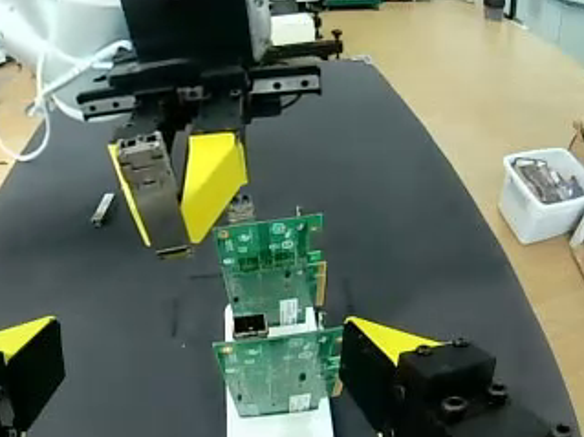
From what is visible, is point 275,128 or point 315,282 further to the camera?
point 275,128

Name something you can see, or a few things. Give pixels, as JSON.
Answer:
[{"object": "green boards", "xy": [275, 313]}]

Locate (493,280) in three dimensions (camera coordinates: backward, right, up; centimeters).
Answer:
(-35.3, 20.7, -6.5)

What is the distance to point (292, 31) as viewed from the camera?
6.203 ft

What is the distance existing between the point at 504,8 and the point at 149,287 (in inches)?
177.95

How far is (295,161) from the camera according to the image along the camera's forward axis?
0.502m

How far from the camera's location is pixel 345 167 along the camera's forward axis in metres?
0.490

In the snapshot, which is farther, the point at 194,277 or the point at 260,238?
the point at 194,277

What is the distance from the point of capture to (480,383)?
7.0 cm

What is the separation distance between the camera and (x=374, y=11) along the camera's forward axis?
3247 mm

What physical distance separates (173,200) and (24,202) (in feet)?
1.647

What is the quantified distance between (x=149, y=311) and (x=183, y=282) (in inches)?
1.83

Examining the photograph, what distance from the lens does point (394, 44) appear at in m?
2.628

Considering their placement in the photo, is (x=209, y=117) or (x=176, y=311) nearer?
(x=209, y=117)

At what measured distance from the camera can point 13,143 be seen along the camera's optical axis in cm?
204.0

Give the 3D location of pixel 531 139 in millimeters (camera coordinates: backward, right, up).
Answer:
(-1737, 1296, 374)

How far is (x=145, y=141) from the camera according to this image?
0.107 metres

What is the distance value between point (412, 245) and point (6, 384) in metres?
0.382
